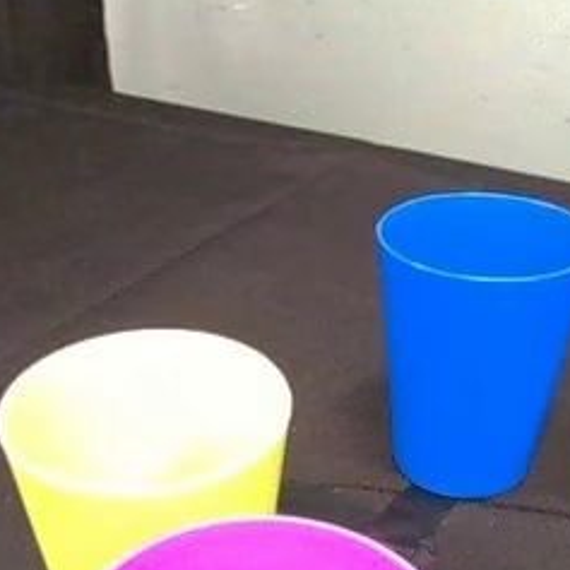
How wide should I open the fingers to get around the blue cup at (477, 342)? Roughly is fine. 51 millimetres
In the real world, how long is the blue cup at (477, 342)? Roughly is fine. 97 millimetres
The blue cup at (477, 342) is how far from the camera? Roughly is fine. 263 millimetres
